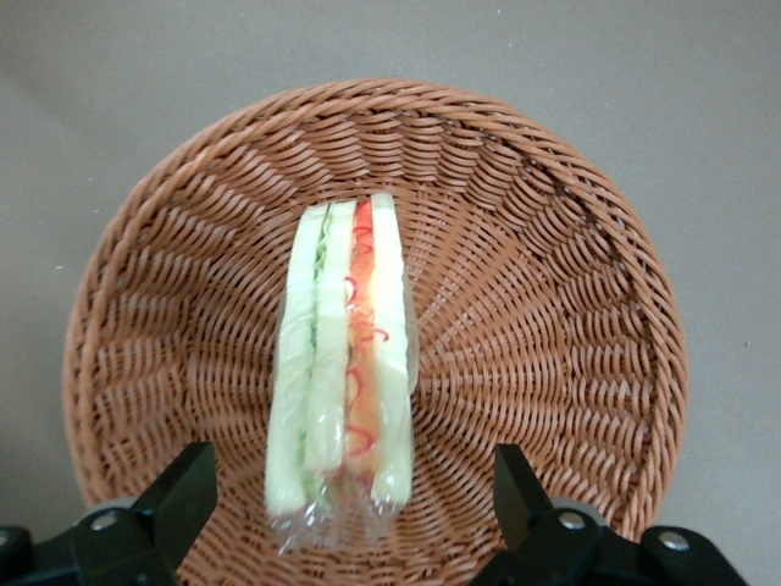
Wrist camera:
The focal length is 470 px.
Would you need to subtract from the basket near (550, 307)'s x-coordinate to reach the centre's x?
1. yes
2. no
Answer:
1
Where would the basket near (550, 307) land, top or bottom, once the image is given a quarter-turn counterclockwise?
1. bottom
2. top
Answer:
2
